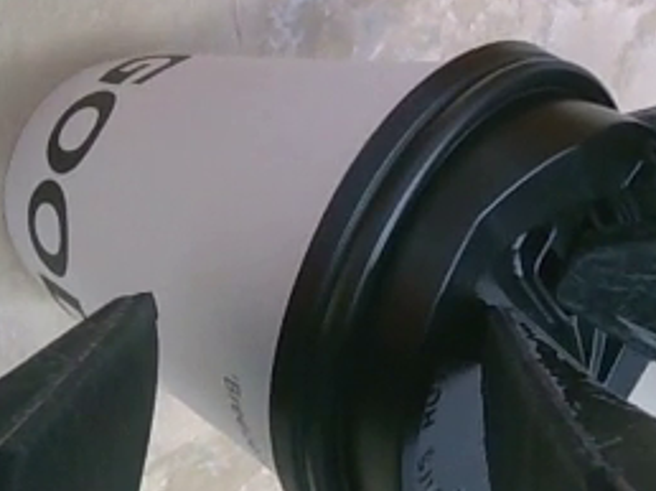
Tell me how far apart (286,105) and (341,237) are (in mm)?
35

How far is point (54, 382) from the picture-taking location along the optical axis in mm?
108

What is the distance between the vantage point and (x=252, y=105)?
0.555ft

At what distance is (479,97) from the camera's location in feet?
0.472

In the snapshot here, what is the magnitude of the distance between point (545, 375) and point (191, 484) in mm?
190

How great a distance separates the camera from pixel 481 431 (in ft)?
0.502

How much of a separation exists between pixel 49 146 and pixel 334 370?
9.5 centimetres

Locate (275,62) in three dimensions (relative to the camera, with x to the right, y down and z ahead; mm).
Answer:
(-10, -35, 189)

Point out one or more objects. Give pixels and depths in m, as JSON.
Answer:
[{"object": "cup", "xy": [179, 230], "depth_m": 0.165}]

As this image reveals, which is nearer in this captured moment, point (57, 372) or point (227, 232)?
point (57, 372)

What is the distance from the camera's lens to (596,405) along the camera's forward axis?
0.102m

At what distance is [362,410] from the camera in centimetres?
14.2

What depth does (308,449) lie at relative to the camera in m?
0.143

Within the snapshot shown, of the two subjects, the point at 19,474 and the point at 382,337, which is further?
the point at 382,337

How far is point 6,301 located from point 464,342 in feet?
0.407

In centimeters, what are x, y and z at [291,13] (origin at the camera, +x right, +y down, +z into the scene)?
(-1.0, -6.2, 26.3)

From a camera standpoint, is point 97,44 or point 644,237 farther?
point 97,44

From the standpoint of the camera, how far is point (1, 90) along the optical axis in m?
0.212
